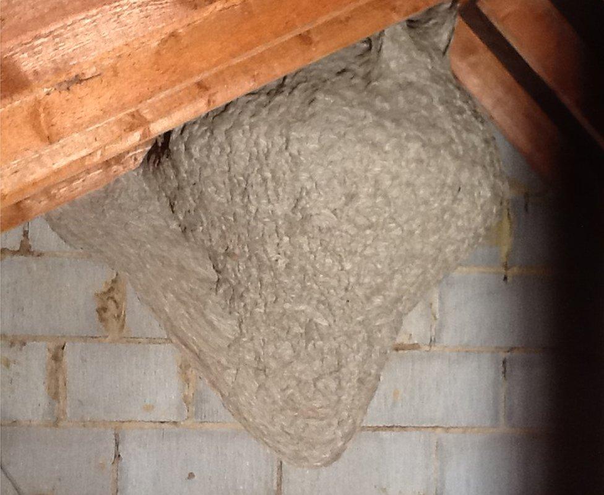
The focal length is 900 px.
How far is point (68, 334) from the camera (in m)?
2.299
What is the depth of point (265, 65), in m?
1.763
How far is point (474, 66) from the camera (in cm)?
214.3
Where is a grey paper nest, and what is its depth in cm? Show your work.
Position in the image: (304, 230)
Endpoints: (187, 354), (450, 72)
Size in pixels = √((450 − 187)² + (354 − 72)²) = 386 px
Actual size ≈ 88.0 cm
Depth = focal length × actual size ÷ size in pixels = 900 × 88.0 ÷ 386 = 205.2 cm
